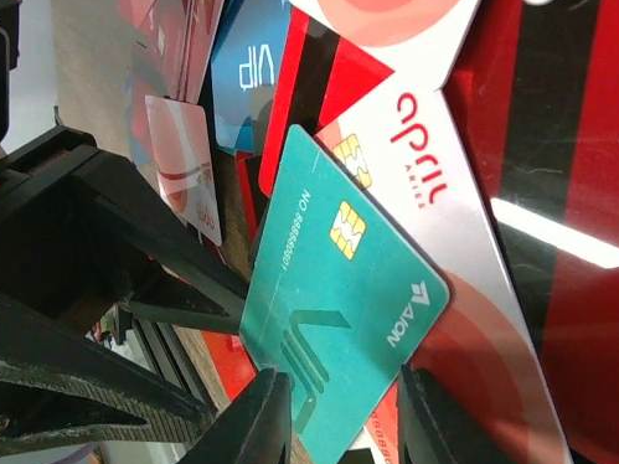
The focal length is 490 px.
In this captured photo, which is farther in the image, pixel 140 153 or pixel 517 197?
pixel 140 153

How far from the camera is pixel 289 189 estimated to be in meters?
0.118

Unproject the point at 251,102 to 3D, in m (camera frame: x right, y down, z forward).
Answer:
(-0.017, -0.039, 0.145)

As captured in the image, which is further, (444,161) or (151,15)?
(151,15)

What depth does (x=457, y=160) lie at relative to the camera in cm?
7.7

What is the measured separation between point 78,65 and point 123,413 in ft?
1.256

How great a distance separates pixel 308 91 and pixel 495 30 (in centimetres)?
5.0

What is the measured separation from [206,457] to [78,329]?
146mm

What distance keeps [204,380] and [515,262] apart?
0.655 ft

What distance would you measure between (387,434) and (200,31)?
0.137m

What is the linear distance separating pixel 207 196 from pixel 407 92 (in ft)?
0.403

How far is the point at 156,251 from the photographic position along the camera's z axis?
16.2 cm

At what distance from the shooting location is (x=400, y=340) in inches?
3.80

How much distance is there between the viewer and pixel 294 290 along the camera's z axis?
128 millimetres

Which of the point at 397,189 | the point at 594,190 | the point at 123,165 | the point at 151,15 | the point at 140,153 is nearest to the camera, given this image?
the point at 594,190

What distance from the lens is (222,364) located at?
0.209 metres

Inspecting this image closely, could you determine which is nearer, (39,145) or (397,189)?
(397,189)

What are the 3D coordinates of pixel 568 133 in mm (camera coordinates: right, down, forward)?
(35, -13, 63)

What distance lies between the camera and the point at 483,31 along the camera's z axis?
70 mm

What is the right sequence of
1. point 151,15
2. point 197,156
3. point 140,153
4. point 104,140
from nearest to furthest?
point 197,156 → point 151,15 → point 140,153 → point 104,140

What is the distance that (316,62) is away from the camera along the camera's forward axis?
0.347 feet

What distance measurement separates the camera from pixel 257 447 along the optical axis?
71 mm

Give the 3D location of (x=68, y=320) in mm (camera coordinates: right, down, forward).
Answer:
(-89, 33, 184)
